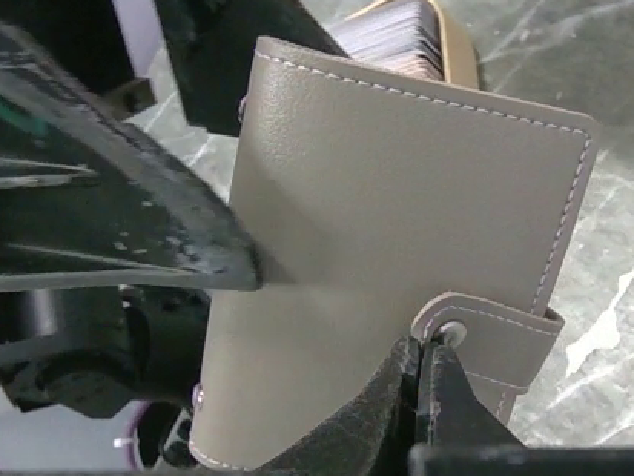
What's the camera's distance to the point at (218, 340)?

16.1 cm

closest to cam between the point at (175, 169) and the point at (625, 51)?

the point at (175, 169)

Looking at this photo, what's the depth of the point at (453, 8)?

42.7 cm

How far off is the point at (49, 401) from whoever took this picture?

40.5 cm

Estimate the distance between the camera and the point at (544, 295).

14.6 cm

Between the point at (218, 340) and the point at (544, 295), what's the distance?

7.6 cm

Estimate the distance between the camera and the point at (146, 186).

13.8 cm

